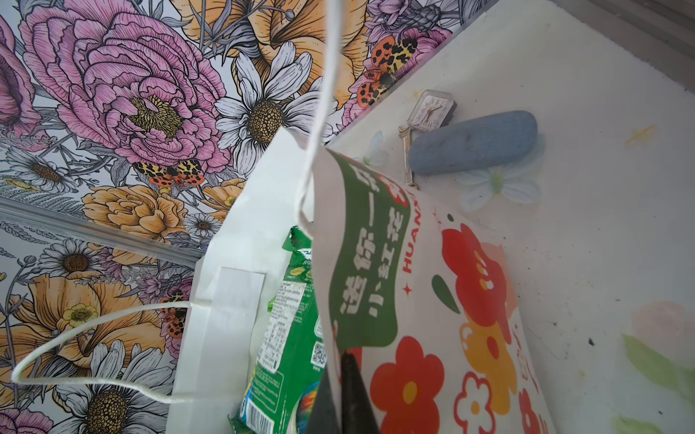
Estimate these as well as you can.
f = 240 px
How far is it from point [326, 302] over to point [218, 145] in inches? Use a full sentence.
The Euclidean distance from point [326, 302] to point [218, 145] measures 24.6 inches.
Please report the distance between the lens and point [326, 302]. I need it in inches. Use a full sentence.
The photo places point [326, 302] at a depth of 3.3 inches.
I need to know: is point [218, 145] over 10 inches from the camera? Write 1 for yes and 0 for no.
1
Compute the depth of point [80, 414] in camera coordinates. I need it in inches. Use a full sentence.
The distance from the camera to point [80, 414] is 23.2 inches.
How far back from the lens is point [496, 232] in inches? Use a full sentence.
The z-distance from the camera to point [496, 232] is 11.7 inches.
